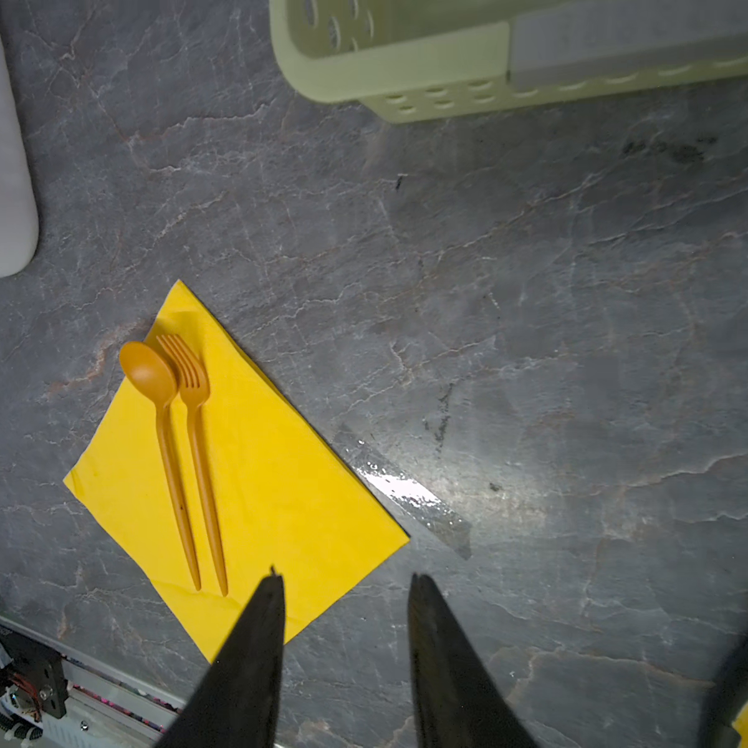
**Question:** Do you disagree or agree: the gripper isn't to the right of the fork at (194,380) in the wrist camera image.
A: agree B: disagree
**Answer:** B

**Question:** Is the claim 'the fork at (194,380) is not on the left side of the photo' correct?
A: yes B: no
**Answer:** B

